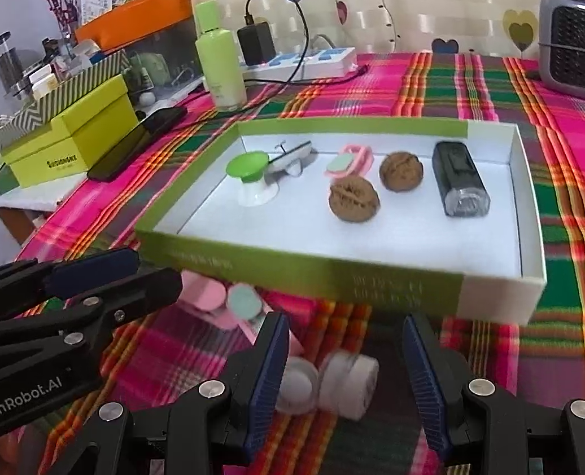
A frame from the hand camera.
- measured depth of point (x=179, y=230): 259 mm
- measured depth of point (x=339, y=346): 162 mm
- measured depth of point (x=193, y=312): 199 mm
- measured depth of point (x=450, y=167): 204 mm
- measured depth of point (x=251, y=427): 69 mm
